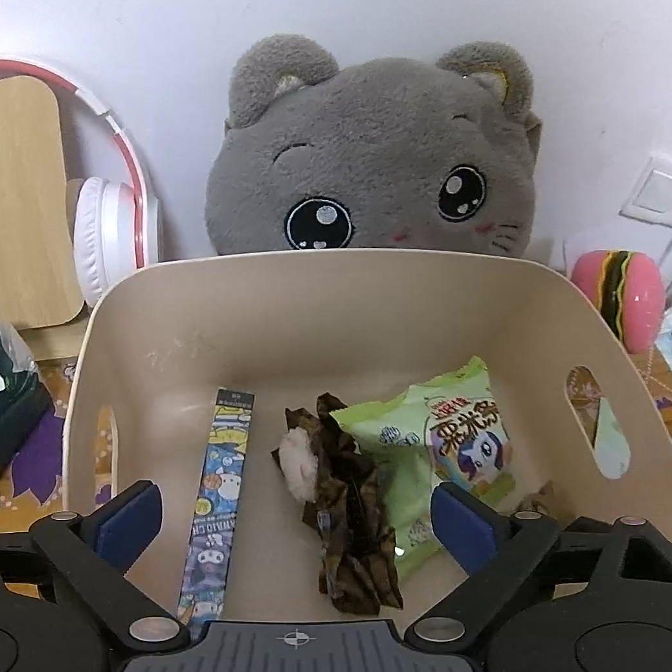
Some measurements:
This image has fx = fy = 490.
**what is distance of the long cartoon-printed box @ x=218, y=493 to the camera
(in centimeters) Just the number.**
27

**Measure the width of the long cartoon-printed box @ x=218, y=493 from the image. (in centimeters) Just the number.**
2

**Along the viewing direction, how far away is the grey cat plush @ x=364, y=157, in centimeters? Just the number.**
27

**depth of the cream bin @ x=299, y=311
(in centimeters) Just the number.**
28

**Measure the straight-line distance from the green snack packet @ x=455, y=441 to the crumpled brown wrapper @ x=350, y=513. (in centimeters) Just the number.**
7

